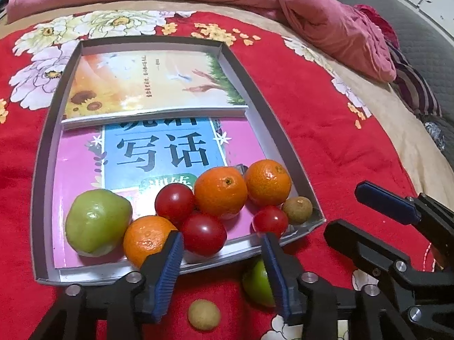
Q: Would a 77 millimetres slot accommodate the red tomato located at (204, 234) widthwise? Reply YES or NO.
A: YES
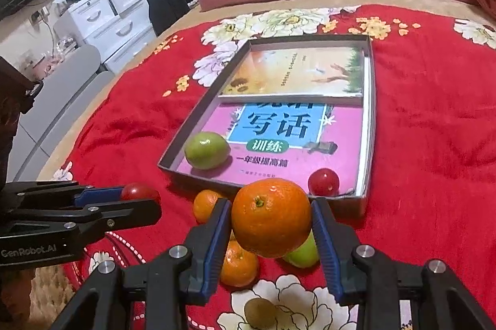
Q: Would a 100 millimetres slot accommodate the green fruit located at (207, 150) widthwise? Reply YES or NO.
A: YES
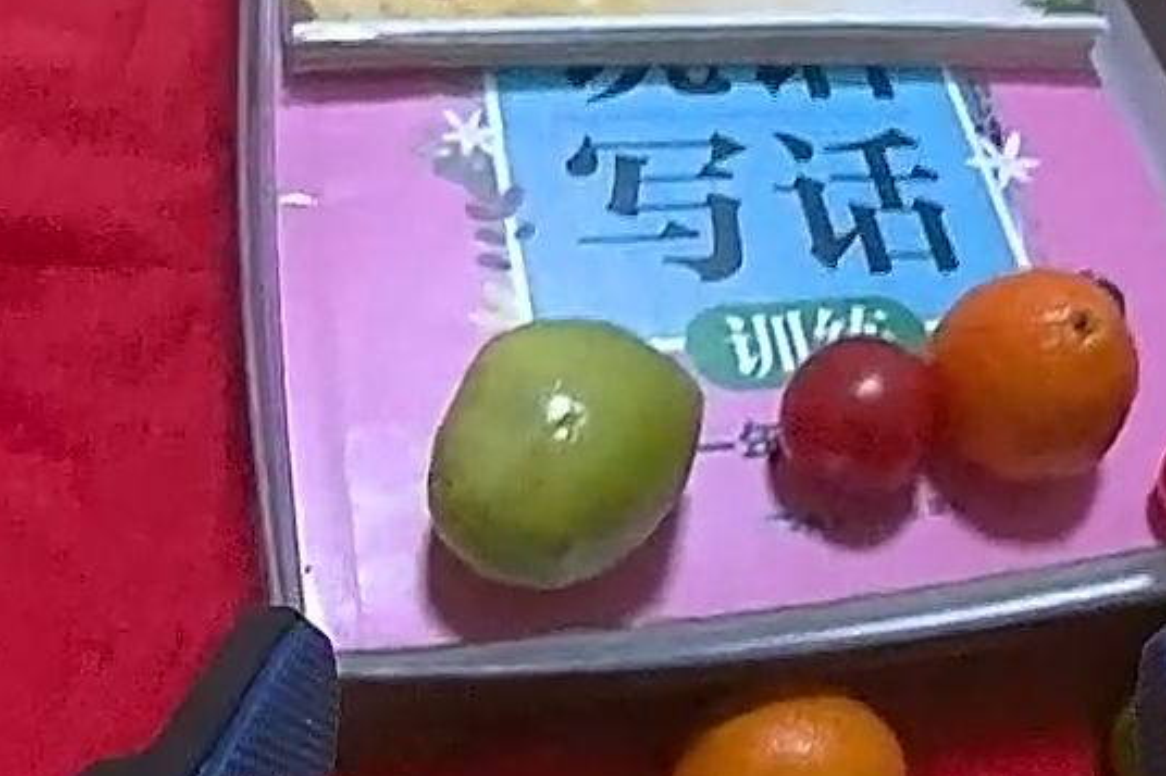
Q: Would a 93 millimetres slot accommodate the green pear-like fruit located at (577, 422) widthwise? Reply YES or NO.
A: YES
